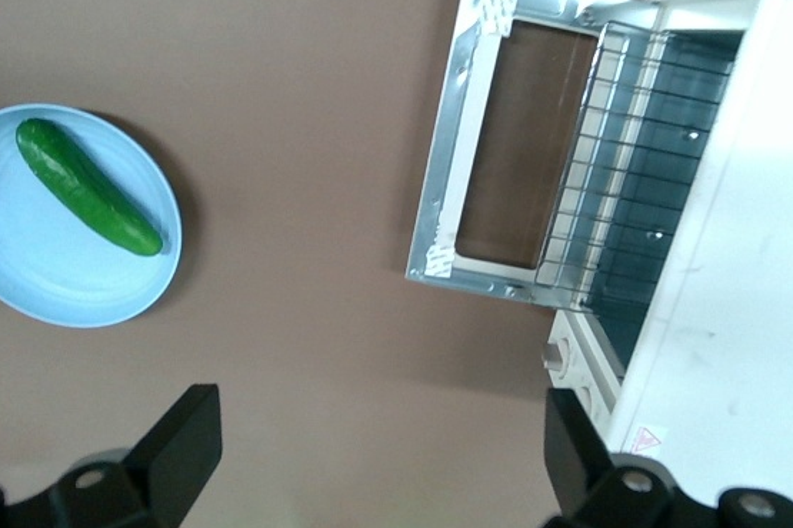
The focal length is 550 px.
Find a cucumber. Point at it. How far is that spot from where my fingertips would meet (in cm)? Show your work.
Where the fingertips would meet: pixel (393, 388), depth ~ 15.5 cm
Cucumber: pixel (52, 154), depth ~ 49.0 cm
Ahead = object depth - fingertip depth = 49.0 - 15.5 = 33.5 cm
Right of the fingertips ~ -32.8 cm
Down from the fingertips ~ -9.3 cm
Distance = sqrt(ahead**2 + right**2 + down**2) = sqrt(33.5**2 + (-32.8)**2 + (-9.3)**2) = 47.8 cm
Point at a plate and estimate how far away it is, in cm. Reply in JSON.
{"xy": [47, 266], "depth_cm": 55.6}
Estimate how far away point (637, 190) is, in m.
0.489
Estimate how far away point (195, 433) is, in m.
0.121
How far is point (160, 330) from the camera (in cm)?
58.9
